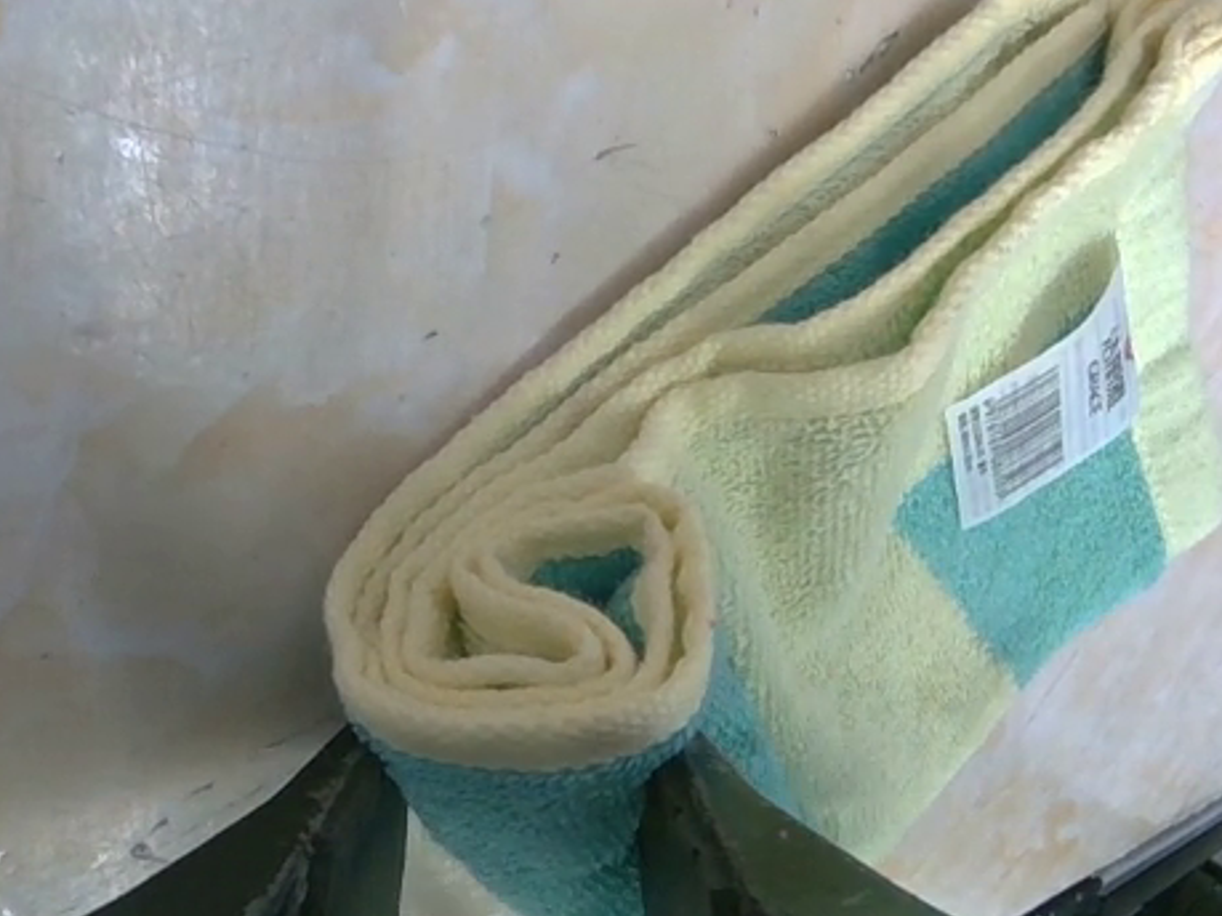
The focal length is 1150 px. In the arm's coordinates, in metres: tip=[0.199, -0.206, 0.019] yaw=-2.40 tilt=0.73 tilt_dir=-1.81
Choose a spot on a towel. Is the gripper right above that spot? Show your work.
Towel: pixel (674, 563)
Spot straight below the gripper: (461, 689)
Error right in the picture ~ 0.009 m
Error up in the picture ~ 0.029 m
Picture right, in the arm's axes = (cos(yaw), sin(yaw)) = (cos(-2.40), sin(-2.40)) = (-0.737, -0.675)
Picture up, in the arm's axes = (-sin(yaw), cos(yaw)) = (0.675, -0.737)
Move = error right * picture right + error up * picture up = 0.009 * (-0.737, -0.675) + 0.029 * (0.675, -0.737) = (0.013, -0.027) m
New position = tip + move = (0.199, -0.206) + (0.013, -0.027) = (0.212, -0.233) m
Length of the move = sqrt(0.013**2 + (-0.027)**2) = 0.030 m
Lined up (within 0.02 m)? 0.030 >= 0.02, so no
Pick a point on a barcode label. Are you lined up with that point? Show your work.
Barcode label: pixel (1058, 408)
Spot straight below the gripper: (461, 689)
Error right in the picture ~ 0.100 m
Error up in the picture ~ 0.026 m
Picture right, in the arm's axes = (cos(yaw), sin(yaw)) = (cos(-2.40), sin(-2.40)) = (-0.737, -0.675)
Picture up, in the arm's axes = (-sin(yaw), cos(yaw)) = (0.675, -0.737)
Move = error right * picture right + error up * picture up = 0.100 * (-0.737, -0.675) + 0.026 * (0.675, -0.737) = (-0.056, -0.087) m
New position = tip + move = (0.199, -0.206) + (-0.056, -0.087) = (0.143, -0.293) m
Length of the move = sqrt((-0.056)**2 + (-0.087)**2) = 0.103 m
Lined up (within 0.02 m)? 0.103 >= 0.02, so no
